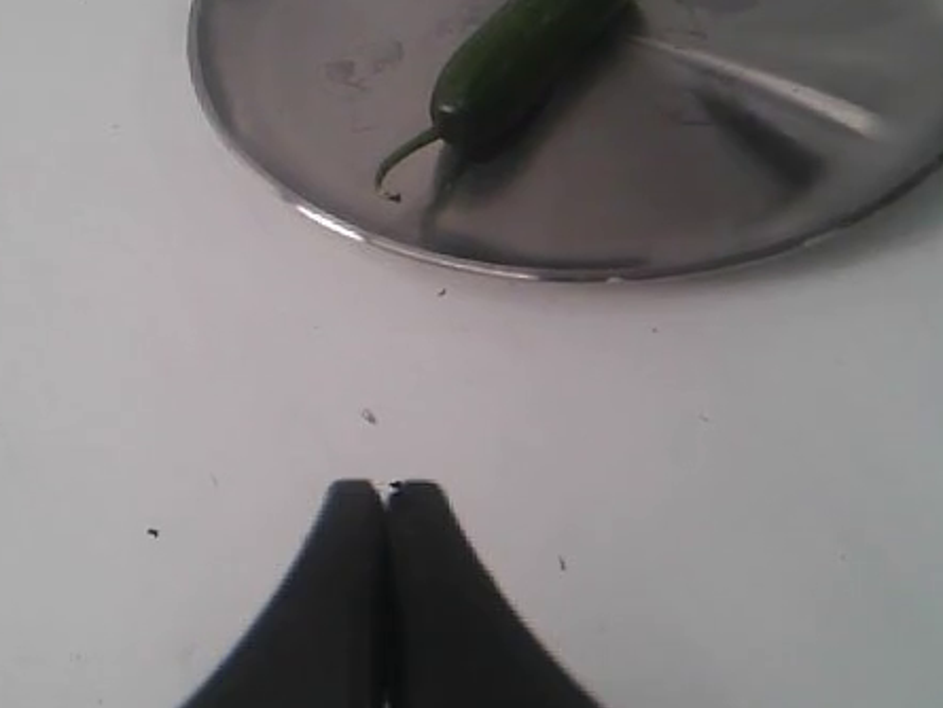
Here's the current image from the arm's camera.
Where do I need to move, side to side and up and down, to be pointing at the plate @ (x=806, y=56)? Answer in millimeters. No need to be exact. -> Right: 140 millimeters and up: 20 millimeters
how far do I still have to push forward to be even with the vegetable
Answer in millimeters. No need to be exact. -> 222 millimeters
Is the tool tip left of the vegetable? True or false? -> True
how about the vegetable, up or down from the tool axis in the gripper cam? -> Up
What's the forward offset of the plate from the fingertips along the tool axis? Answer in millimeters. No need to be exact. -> 245 millimeters
